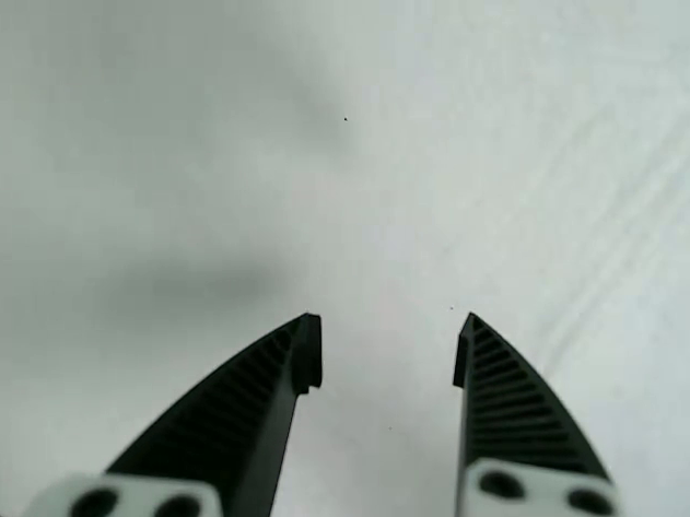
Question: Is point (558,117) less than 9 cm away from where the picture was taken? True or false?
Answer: False.

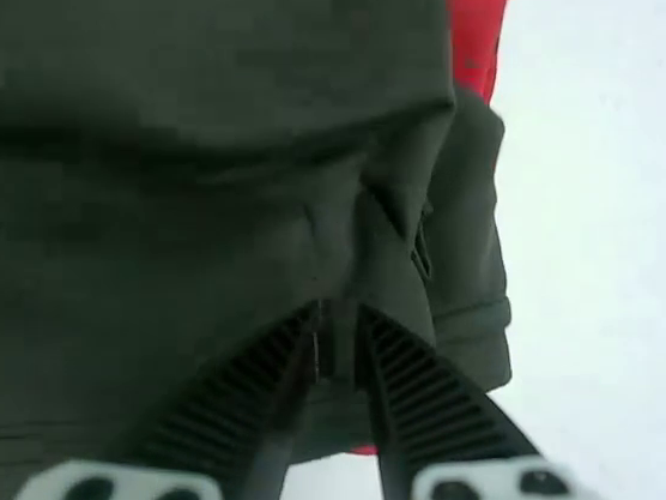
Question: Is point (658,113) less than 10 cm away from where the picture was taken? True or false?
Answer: False.

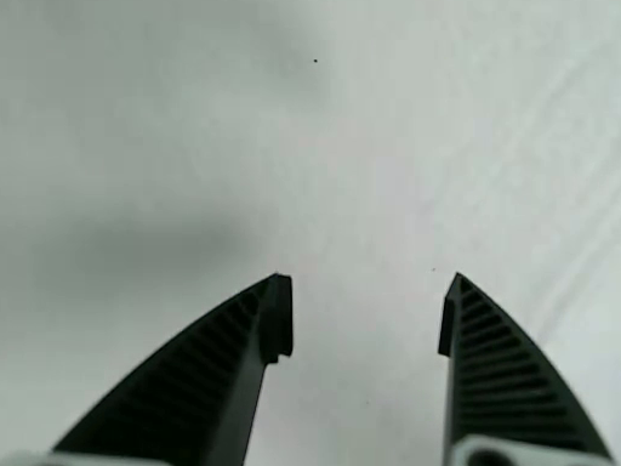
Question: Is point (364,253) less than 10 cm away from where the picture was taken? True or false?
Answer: False.

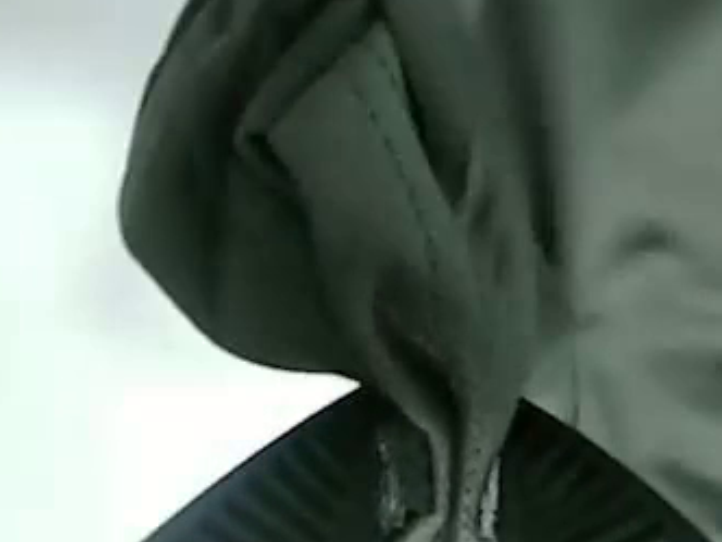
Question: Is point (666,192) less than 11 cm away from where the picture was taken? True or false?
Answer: False.

